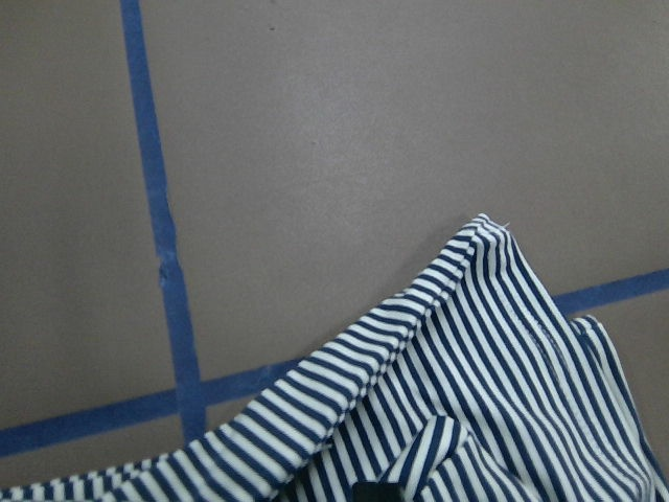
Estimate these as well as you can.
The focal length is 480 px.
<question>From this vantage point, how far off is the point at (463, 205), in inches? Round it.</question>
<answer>About 10 inches.</answer>
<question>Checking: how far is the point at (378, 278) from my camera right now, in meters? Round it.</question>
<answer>About 0.22 meters.</answer>
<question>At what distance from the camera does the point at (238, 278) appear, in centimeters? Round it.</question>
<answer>About 21 centimeters.</answer>
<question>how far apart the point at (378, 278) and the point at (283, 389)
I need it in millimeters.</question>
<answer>About 66 millimeters.</answer>
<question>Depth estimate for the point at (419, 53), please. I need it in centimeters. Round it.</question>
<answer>About 28 centimeters.</answer>
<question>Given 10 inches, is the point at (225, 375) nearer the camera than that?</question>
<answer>Yes.</answer>
